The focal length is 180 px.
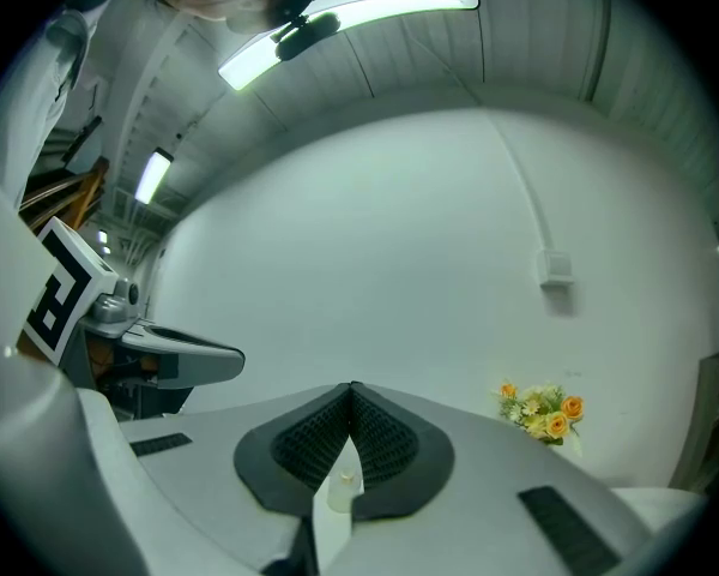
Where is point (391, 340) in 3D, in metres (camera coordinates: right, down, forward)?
(0.084, 0.137, 0.463)

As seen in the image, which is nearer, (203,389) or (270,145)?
(203,389)

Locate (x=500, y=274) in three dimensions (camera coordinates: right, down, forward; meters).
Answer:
(0.367, -0.036, 0.406)

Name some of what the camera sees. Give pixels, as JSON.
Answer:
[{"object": "bottle", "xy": [344, 487]}]

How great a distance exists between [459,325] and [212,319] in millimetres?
1081

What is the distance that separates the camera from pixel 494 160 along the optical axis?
0.482 metres

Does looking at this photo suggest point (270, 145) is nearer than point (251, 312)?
No

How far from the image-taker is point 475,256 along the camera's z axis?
0.441 metres

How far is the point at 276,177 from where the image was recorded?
0.898m

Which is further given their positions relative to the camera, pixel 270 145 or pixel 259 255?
pixel 270 145

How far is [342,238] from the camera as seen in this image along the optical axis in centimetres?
60.6

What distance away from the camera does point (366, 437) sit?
0.085m

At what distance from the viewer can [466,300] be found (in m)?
0.423

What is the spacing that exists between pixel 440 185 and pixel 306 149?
2.675 ft

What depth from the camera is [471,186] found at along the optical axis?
19.32 inches

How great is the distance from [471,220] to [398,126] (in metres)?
0.613

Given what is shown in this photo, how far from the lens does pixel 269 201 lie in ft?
2.778

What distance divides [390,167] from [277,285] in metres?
0.630
